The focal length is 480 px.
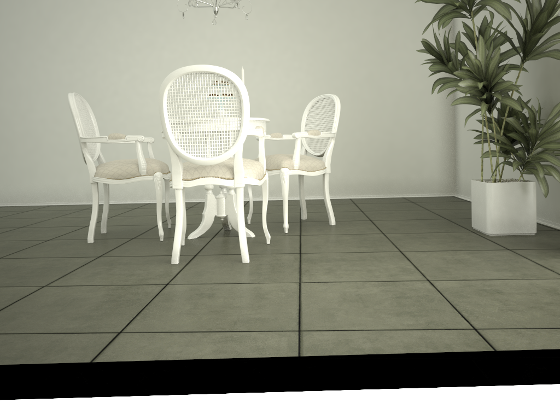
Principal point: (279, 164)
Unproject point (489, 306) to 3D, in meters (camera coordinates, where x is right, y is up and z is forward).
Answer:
(0.79, -0.54, 1.82)

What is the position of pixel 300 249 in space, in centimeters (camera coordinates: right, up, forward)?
(12, -52, 293)

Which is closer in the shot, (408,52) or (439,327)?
(439,327)

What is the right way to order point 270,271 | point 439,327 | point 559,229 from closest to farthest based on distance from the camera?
point 439,327, point 270,271, point 559,229

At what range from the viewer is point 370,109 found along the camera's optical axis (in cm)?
572

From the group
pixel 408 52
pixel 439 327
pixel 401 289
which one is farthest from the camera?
pixel 408 52

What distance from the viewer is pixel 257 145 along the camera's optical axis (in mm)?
5794

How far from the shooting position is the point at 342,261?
8.57 feet

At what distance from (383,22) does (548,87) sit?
2529 mm

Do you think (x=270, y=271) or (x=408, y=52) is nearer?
(x=270, y=271)

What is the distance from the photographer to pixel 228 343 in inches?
60.8

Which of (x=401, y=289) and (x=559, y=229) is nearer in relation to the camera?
(x=401, y=289)

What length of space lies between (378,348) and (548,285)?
3.42ft

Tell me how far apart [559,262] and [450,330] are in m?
1.20

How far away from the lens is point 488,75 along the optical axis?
9.96 feet

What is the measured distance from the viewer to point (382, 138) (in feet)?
18.8

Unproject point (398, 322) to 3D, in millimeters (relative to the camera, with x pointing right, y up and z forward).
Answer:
(413, -552, 1685)

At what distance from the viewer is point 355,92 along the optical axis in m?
5.72

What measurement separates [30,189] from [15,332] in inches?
188

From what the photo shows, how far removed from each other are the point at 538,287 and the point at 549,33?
223cm

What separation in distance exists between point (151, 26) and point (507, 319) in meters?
5.22

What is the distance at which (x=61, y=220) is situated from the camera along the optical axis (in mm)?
4545

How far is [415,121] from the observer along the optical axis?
5.70 metres
